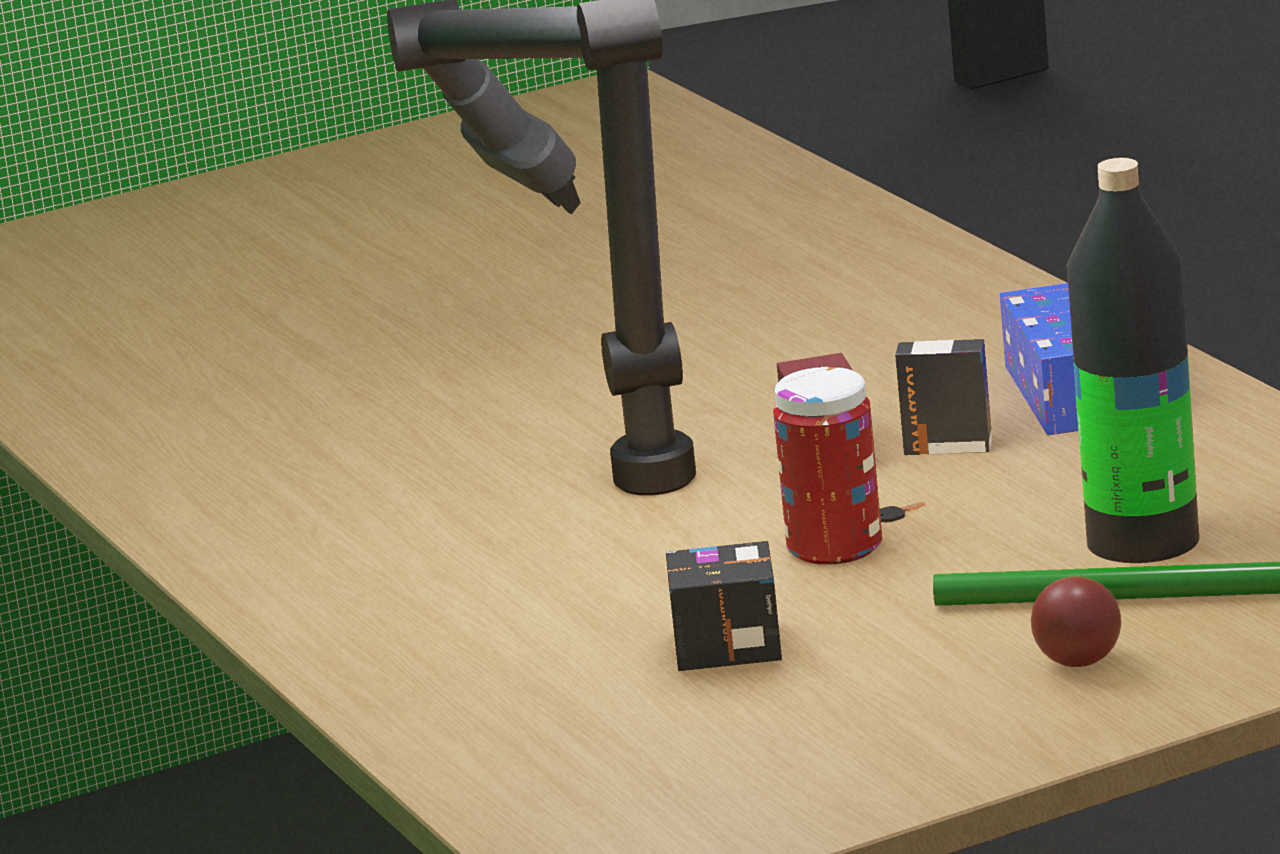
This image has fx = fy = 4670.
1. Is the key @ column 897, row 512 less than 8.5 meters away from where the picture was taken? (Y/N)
Y
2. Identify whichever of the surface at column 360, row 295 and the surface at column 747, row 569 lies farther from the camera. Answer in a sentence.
Between the surface at column 360, row 295 and the surface at column 747, row 569, the greater distance from the camera belongs to the surface at column 360, row 295.
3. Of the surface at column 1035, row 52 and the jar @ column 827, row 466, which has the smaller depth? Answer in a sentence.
When the surface at column 1035, row 52 and the jar @ column 827, row 466 are compared by distance to the camera, the closer is the jar @ column 827, row 466.
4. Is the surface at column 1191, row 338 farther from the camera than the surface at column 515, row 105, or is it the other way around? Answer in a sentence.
Between the surface at column 1191, row 338 and the surface at column 515, row 105, the object deeper in the scene is the surface at column 1191, row 338.
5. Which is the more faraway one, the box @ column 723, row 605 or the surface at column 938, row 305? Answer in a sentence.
As for the box @ column 723, row 605 and the surface at column 938, row 305, the farther away is the surface at column 938, row 305.
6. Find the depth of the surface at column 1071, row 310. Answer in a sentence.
The camera is separated from the surface at column 1071, row 310 by 3.57 meters.
